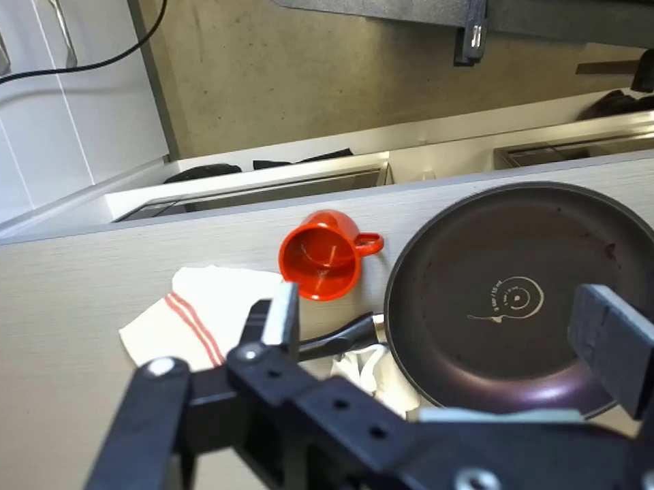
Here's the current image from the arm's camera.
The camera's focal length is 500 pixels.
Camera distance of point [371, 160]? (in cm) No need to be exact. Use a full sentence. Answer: Along the camera's viewing axis, point [371, 160] is 96 centimeters out.
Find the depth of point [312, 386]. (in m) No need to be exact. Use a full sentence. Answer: The depth of point [312, 386] is 0.10 meters.
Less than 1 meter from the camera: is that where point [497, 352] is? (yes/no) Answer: Yes.
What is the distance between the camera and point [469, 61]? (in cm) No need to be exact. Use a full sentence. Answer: The distance between the lens and point [469, 61] is 44 centimeters.
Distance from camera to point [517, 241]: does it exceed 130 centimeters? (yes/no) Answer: No.
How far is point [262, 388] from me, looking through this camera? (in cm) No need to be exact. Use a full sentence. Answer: Point [262, 388] sits 10 centimeters from the camera.
